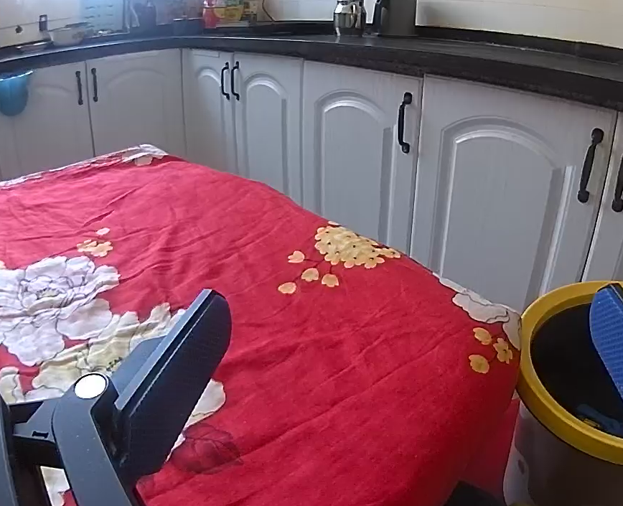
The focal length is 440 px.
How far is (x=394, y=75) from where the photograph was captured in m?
0.851

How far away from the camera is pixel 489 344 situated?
1.084 ft

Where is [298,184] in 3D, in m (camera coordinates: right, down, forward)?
(-0.037, -0.194, 1.261)

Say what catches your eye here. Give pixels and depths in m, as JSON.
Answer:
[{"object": "tabletop", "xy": [277, 293], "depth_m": 0.398}]

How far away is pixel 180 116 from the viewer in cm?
174.2

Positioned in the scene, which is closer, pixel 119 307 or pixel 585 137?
pixel 119 307

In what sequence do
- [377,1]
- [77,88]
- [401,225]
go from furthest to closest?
[77,88] > [377,1] > [401,225]

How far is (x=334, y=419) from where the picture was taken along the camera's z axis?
0.898ft

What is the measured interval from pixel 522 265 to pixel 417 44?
59.8cm

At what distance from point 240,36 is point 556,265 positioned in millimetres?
1112

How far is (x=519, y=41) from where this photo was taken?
3.596 ft

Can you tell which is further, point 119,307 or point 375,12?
point 375,12

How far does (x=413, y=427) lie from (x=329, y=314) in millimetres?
131

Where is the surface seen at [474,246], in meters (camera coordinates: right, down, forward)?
(0.324, -0.008, 0.846)

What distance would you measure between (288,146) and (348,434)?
1.068 meters

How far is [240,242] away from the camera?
1.547 feet

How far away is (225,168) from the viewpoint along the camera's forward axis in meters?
1.609

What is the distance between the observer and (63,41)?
1.634 meters
